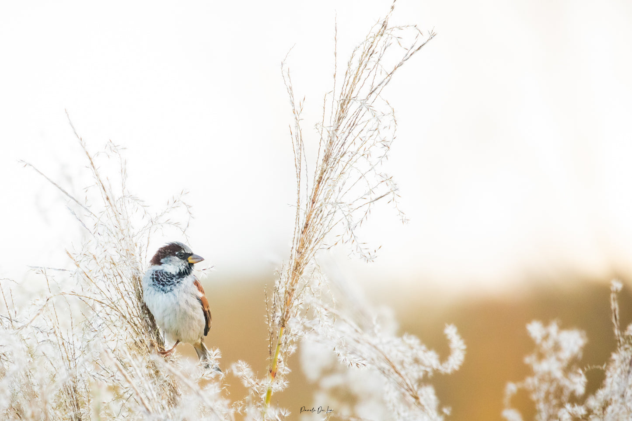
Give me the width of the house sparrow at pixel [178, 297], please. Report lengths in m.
About 0.057 m.
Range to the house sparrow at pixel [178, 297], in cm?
About 53.8 cm.
